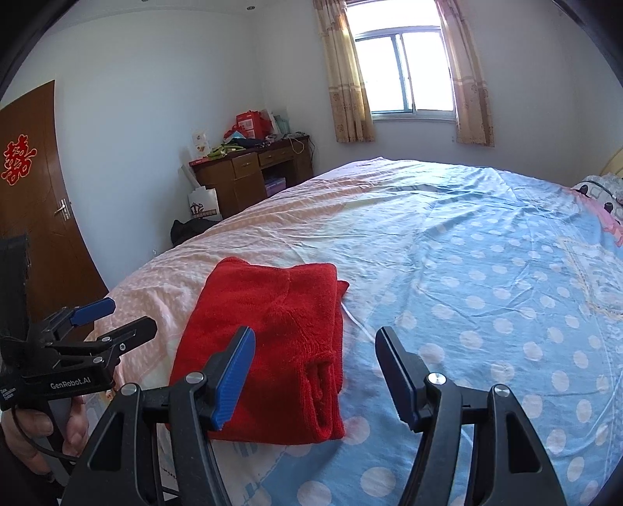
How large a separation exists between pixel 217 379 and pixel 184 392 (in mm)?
14

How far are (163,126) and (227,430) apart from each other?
7.413ft

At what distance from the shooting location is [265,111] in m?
2.111

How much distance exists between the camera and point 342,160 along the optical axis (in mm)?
2296

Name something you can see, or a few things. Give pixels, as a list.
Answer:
- brown door [35,218]

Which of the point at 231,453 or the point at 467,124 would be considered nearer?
the point at 231,453

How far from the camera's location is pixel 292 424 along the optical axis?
147mm

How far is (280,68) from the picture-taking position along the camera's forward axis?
2007mm

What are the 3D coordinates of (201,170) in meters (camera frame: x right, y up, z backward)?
(-0.980, 0.854, -1.804)

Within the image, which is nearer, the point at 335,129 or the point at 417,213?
the point at 417,213

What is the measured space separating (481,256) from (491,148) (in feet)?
6.354

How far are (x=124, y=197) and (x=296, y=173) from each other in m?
1.651

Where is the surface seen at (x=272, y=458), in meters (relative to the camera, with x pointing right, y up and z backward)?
(-0.035, -0.166, -0.156)

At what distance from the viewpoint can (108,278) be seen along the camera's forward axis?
1.371m

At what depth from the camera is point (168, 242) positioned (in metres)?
1.819

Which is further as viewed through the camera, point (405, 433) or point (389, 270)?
point (389, 270)

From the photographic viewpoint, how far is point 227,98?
75.66 inches

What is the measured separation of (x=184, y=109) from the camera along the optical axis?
1.596 meters
